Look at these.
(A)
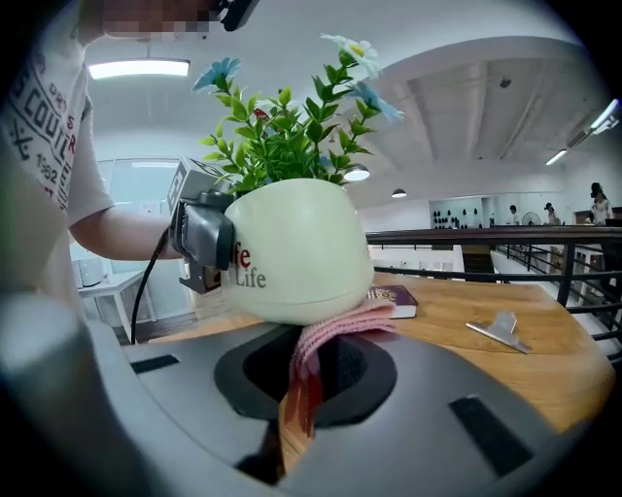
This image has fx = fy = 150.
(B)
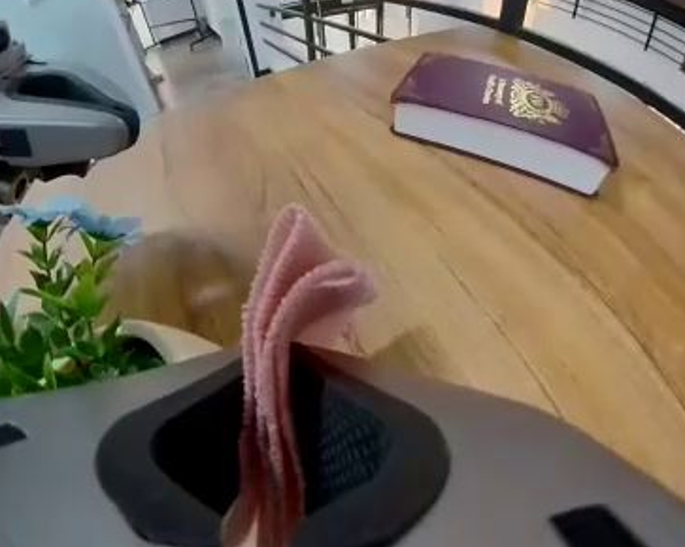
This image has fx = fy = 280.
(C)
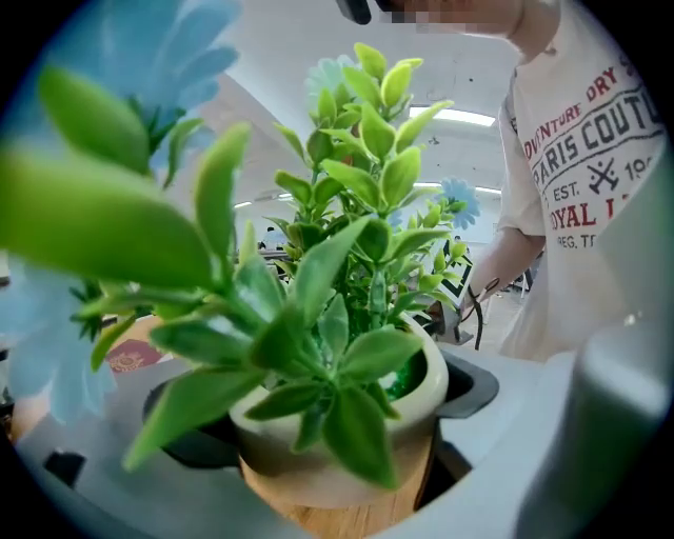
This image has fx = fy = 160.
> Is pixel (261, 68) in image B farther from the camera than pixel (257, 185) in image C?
No
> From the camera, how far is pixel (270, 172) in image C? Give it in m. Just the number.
3.84
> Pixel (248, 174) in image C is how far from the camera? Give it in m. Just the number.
3.79
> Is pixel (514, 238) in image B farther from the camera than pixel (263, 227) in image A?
Yes
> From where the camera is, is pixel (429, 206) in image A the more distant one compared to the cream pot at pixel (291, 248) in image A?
Yes
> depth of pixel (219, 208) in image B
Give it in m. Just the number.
0.23
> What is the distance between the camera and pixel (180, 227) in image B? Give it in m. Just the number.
0.22
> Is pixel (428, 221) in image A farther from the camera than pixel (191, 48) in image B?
Yes
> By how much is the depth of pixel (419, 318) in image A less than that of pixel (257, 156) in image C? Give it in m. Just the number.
2.82
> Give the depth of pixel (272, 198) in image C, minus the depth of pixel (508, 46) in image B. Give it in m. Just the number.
4.49
